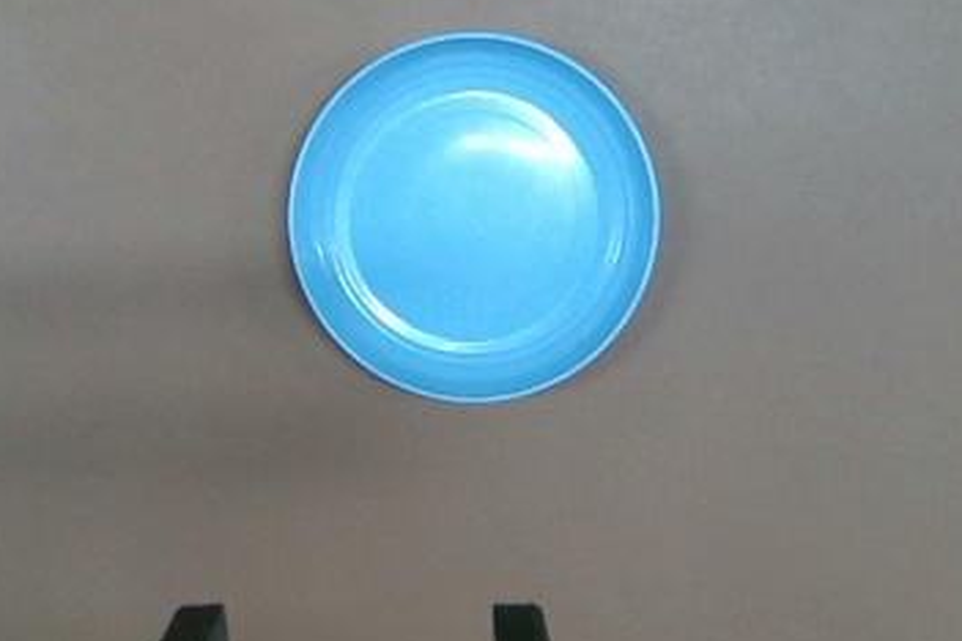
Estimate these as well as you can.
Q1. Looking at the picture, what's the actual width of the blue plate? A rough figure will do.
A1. 20 centimetres

